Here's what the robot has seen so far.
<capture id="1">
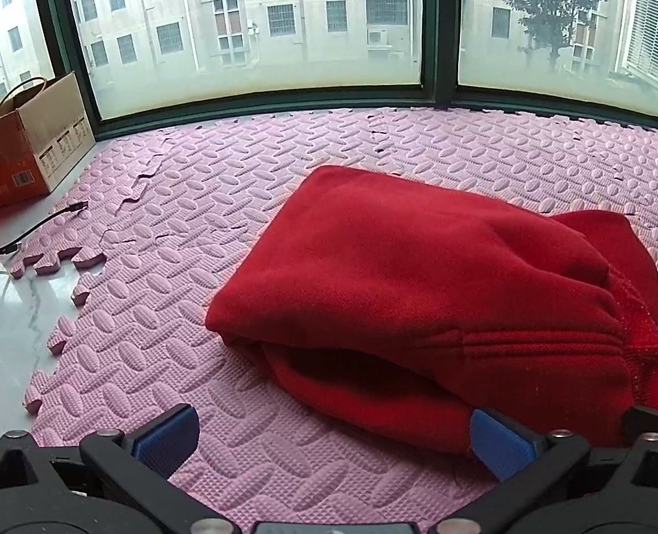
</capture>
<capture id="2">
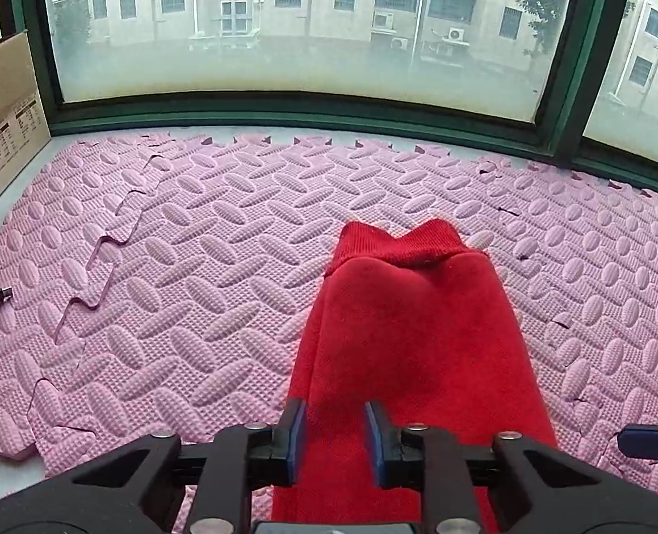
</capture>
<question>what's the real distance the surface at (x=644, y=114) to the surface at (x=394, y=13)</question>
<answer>~325 millimeters.</answer>
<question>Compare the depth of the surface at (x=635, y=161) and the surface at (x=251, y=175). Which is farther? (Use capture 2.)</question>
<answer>The surface at (x=635, y=161).</answer>
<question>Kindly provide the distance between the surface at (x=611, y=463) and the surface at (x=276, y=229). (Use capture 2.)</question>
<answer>~243 millimeters.</answer>
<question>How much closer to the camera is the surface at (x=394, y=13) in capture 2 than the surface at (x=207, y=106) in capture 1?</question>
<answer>272 millimeters.</answer>
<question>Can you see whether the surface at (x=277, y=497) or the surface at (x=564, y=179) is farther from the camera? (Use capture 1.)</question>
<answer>The surface at (x=564, y=179).</answer>
